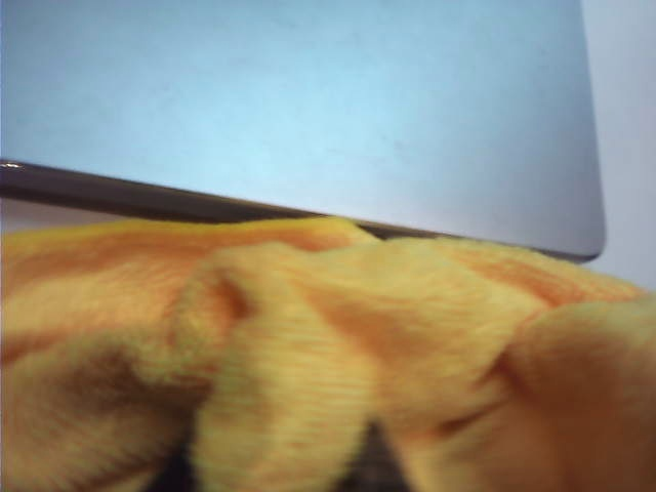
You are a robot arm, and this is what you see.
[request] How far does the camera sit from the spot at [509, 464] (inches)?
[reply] About 3.6 inches
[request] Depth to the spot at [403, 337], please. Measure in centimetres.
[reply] About 9.1 centimetres
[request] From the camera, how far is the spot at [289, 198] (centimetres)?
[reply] About 12.5 centimetres
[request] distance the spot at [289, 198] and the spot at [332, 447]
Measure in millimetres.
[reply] About 66 millimetres
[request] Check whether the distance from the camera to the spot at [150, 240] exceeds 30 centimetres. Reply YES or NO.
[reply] NO
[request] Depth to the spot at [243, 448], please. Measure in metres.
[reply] About 0.076 metres
